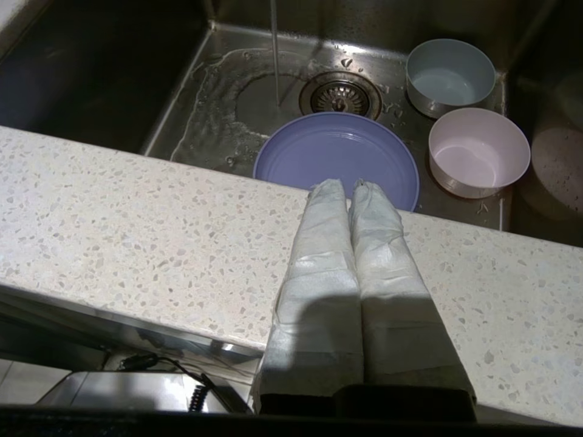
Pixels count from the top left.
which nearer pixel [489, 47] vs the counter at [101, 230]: the counter at [101, 230]
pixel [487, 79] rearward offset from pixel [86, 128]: 3.9 in
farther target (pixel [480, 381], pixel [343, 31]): pixel [343, 31]
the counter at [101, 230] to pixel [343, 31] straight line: 19.4 in
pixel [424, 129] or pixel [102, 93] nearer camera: pixel [102, 93]
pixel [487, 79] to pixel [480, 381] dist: 18.1 in
